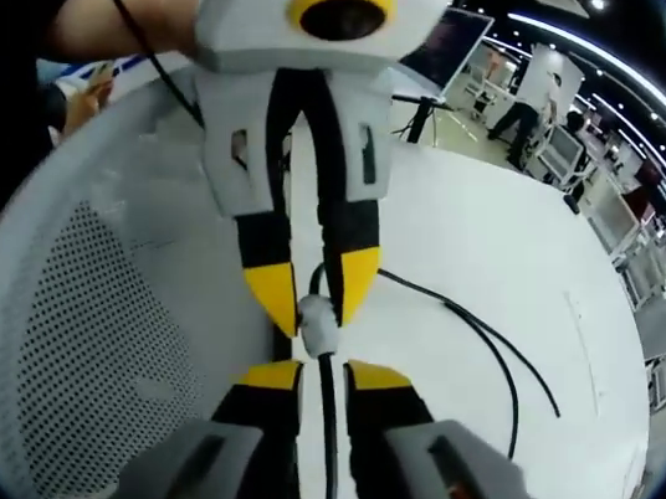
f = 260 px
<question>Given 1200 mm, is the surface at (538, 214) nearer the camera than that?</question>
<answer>Yes</answer>
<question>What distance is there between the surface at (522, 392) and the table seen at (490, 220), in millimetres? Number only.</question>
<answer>347</answer>
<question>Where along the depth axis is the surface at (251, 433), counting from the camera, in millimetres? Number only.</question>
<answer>54</answer>
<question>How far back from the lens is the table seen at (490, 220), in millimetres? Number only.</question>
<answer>473</answer>
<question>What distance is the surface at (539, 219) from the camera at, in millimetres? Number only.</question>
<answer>548</answer>
